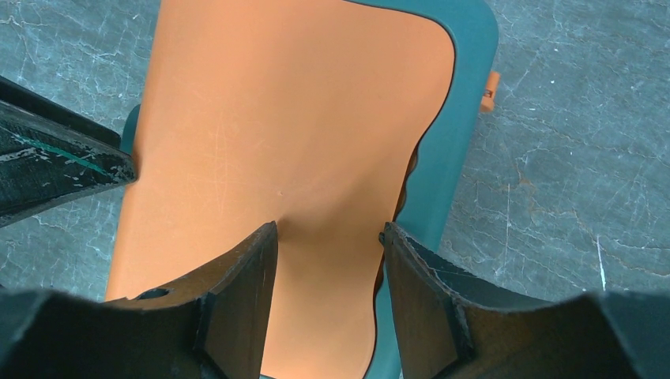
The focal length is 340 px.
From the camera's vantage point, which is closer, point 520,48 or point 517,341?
point 517,341

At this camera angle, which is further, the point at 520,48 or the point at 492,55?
the point at 520,48

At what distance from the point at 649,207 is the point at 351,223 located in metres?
0.30

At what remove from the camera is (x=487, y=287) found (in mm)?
78

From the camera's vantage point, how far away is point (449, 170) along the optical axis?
0.487 ft

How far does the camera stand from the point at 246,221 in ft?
0.51

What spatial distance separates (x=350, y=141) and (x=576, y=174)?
9.72 inches

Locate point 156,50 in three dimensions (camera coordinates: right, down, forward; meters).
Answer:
(-0.080, -0.064, 0.154)

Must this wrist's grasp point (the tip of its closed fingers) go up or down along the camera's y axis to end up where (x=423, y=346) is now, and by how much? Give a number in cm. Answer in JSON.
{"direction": "down", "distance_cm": 2.2}

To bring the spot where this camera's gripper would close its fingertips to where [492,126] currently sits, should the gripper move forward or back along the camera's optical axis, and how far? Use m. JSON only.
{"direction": "forward", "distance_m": 0.143}

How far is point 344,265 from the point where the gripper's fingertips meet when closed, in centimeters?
1.9

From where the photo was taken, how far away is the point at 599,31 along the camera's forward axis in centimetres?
28.0

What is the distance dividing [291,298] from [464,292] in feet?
0.33

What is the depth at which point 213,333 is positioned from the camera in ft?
0.23

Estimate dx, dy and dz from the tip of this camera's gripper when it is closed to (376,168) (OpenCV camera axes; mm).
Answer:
(20, -26, 0)

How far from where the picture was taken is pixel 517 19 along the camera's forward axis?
283mm

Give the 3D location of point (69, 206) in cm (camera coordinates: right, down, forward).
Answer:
(-25.6, 1.5, 32.8)

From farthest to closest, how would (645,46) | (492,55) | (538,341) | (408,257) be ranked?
(645,46) → (492,55) → (408,257) → (538,341)

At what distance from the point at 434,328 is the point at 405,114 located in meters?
0.10

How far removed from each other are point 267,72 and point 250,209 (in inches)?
2.42

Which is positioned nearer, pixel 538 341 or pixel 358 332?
pixel 538 341

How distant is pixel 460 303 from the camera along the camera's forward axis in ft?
0.21

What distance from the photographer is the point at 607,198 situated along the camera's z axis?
11.47 inches

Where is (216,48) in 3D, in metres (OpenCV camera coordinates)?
(-0.052, -0.063, 0.150)

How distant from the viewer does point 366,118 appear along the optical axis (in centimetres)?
14.8

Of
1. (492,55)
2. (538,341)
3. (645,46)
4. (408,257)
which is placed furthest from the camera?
(645,46)

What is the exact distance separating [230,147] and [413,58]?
89 mm
